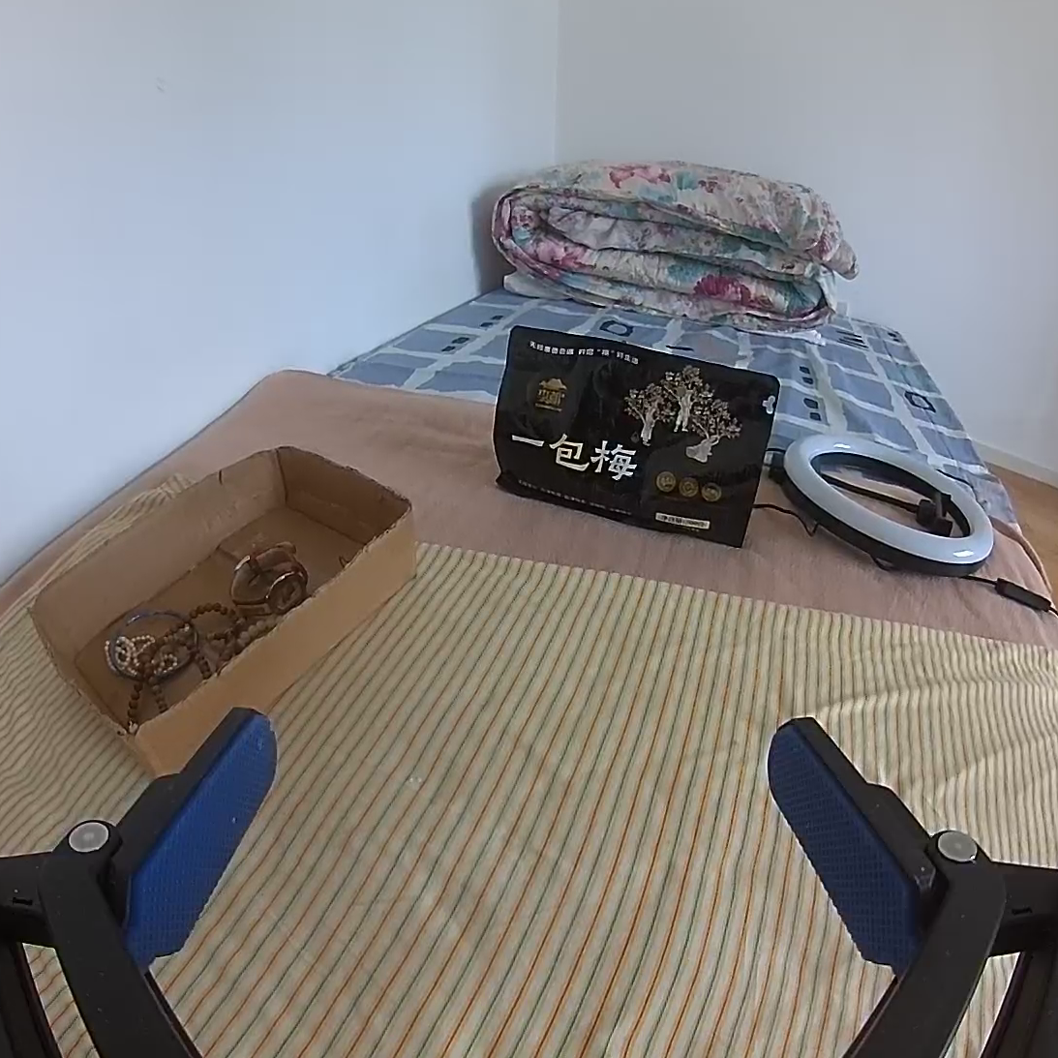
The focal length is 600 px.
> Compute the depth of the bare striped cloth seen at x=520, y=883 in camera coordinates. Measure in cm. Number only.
26.4
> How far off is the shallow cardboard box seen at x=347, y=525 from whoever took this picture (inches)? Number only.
18.7
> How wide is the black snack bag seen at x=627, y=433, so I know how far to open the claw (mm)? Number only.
148
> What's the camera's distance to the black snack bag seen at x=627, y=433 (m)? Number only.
0.492
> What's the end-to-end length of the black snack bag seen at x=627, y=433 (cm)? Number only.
23.4
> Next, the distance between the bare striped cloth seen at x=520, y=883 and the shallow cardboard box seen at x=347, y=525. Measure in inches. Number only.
12.3
